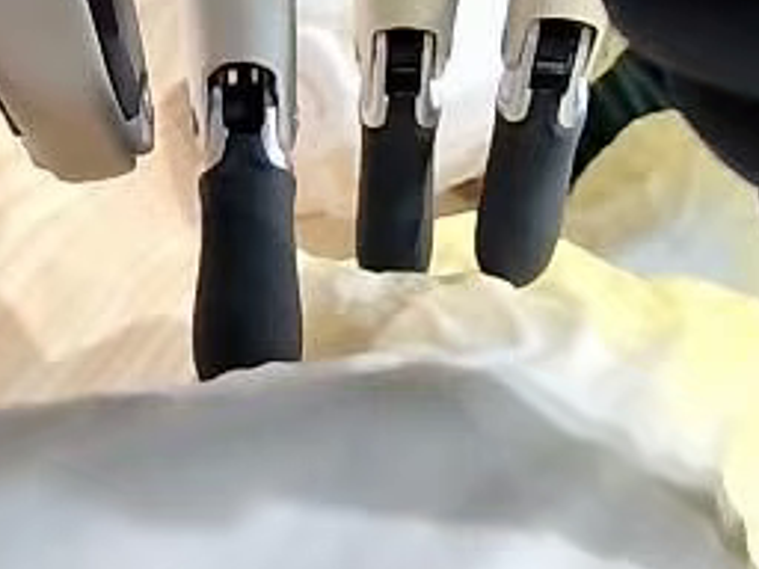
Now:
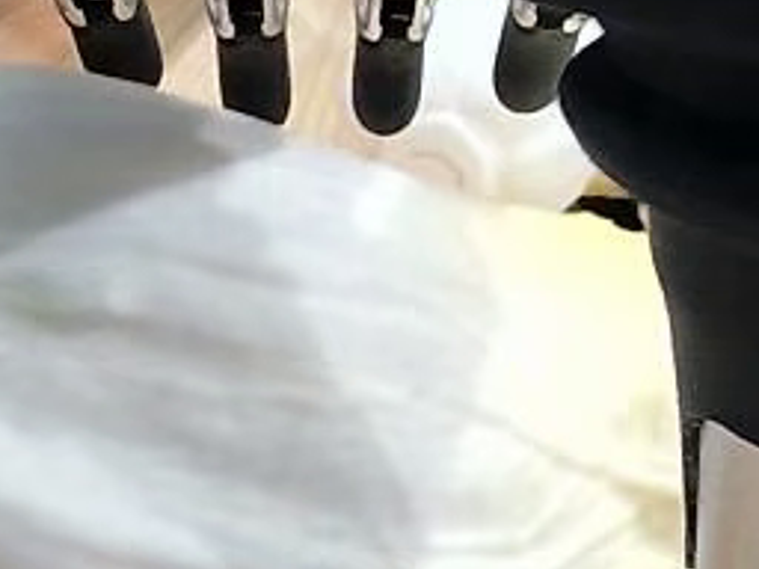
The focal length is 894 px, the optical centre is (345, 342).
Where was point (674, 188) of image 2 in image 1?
on the gripper
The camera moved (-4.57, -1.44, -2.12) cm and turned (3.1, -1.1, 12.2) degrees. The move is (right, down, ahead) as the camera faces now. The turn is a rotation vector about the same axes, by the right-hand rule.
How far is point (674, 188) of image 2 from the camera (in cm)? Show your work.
In image 1: it moves with the camera, so can't triangulate
Depth by eye ≈ 5.7 cm
